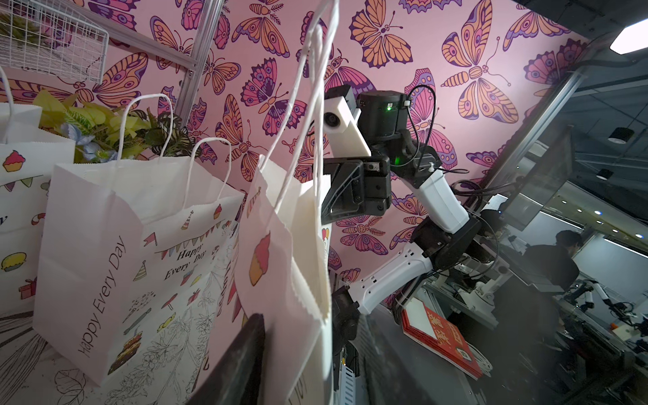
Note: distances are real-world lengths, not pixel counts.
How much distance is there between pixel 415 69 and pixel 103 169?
742 millimetres

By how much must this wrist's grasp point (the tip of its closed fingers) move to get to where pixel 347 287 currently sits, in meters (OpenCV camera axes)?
(0.083, 0.153, 0.460)

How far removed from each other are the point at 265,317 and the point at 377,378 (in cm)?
4.5

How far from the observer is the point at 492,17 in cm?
59.1

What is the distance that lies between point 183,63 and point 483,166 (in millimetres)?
952

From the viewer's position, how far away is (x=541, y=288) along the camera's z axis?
56.1 centimetres

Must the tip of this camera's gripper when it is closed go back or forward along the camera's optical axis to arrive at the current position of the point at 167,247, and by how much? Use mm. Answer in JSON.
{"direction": "forward", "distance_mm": 211}

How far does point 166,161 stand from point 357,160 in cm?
34.2

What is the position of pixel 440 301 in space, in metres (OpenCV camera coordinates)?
(0.626, 0.475, 1.115)

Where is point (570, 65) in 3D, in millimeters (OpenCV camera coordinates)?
(655, -315, 579)

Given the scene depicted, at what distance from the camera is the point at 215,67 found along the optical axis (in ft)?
2.50

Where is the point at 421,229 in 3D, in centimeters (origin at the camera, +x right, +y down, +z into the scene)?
(25.2, 6.8, 53.0)

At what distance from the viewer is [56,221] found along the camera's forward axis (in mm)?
284

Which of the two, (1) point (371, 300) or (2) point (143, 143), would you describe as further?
(2) point (143, 143)

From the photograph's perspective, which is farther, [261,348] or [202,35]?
[202,35]

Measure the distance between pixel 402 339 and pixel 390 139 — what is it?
657 millimetres

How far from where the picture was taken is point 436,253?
49.5 centimetres

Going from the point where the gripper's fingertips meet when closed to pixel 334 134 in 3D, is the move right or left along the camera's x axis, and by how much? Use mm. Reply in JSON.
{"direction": "right", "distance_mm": 25}

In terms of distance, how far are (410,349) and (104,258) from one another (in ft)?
2.59

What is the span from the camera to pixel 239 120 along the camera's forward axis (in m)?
0.79

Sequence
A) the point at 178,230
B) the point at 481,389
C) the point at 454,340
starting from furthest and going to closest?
the point at 454,340 → the point at 481,389 → the point at 178,230

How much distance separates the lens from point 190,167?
44.1 centimetres

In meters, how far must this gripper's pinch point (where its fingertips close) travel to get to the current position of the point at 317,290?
0.02

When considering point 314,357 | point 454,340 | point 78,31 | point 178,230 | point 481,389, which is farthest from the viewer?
point 454,340

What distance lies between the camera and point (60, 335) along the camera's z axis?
0.33m

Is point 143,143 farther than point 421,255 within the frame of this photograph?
Yes

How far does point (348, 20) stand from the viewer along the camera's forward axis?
2.159ft
